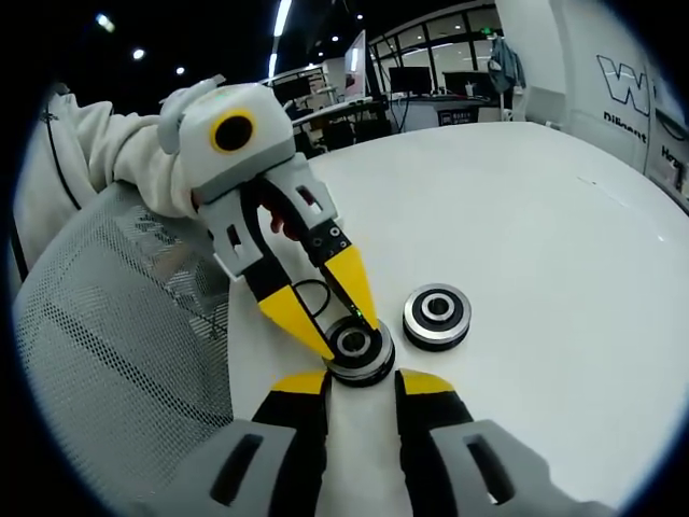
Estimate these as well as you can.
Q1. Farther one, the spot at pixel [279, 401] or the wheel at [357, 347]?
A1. the wheel at [357, 347]

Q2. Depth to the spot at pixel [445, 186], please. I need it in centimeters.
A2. 27.4 centimeters

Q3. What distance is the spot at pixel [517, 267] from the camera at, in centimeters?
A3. 15.5 centimeters

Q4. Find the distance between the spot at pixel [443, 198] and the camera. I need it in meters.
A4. 0.254 meters

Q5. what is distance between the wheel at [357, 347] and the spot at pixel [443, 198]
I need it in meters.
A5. 0.210 meters

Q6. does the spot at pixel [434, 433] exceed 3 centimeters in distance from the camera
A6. yes

